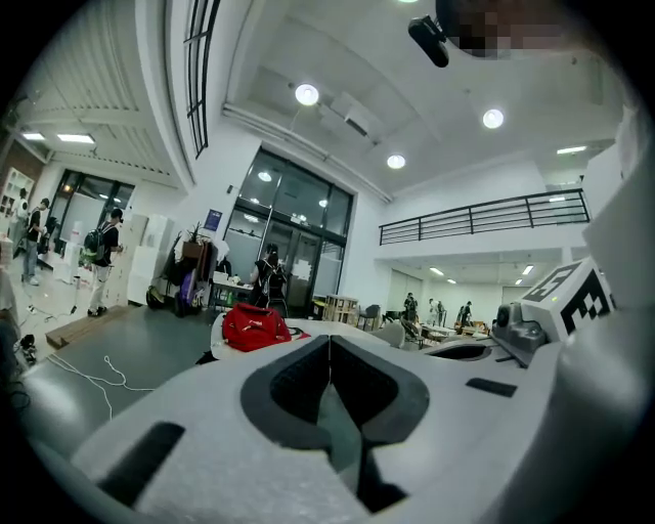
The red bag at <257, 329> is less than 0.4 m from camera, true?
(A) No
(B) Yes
A
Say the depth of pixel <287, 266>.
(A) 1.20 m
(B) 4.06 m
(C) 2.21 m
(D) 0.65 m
B
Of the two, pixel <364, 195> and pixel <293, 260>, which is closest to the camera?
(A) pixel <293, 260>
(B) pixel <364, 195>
A
